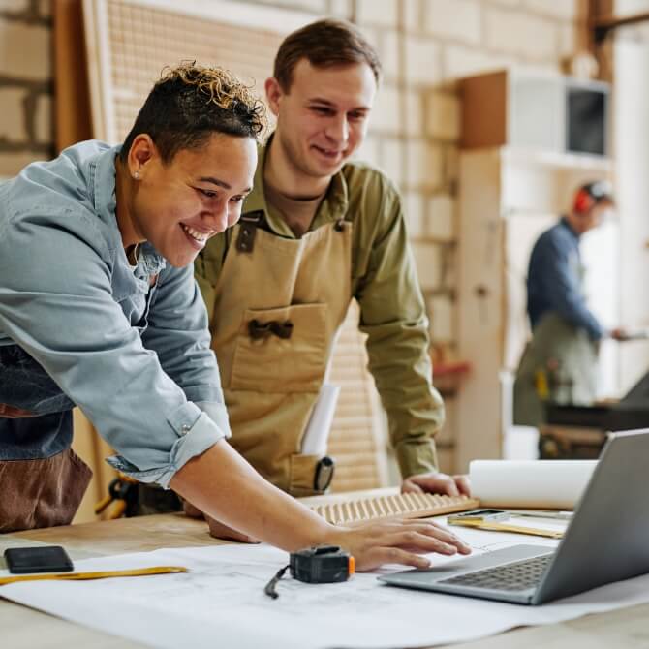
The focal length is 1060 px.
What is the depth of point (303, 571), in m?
1.148
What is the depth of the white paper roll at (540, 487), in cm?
170.9
